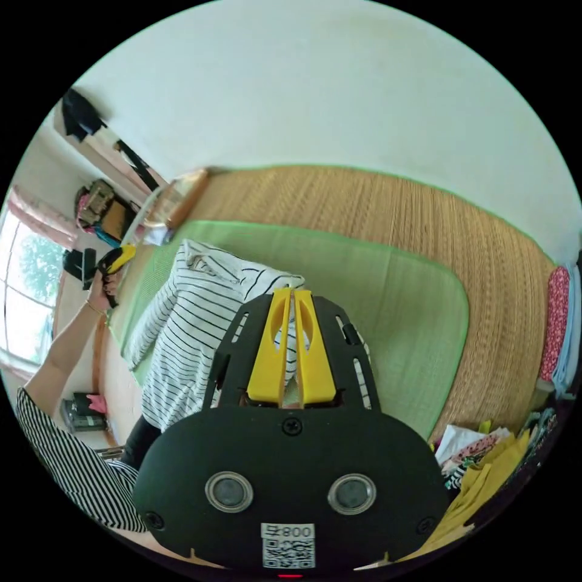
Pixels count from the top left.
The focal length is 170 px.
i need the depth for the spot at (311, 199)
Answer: The spot at (311, 199) sits 72.4 centimetres from the camera.
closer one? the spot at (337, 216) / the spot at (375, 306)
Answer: Of the spot at (337, 216) and the spot at (375, 306), nearest the camera position is the spot at (375, 306).
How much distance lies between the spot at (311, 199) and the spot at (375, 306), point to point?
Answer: Taking depth into account, the spot at (311, 199) and the spot at (375, 306) are 56.0 centimetres apart.
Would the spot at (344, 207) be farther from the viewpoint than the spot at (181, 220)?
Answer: No
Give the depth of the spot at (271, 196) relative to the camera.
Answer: The spot at (271, 196) sits 80.6 centimetres from the camera.
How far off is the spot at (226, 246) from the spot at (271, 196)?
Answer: The direct distance between the spot at (271, 196) and the spot at (226, 246) works out to 35.2 centimetres.
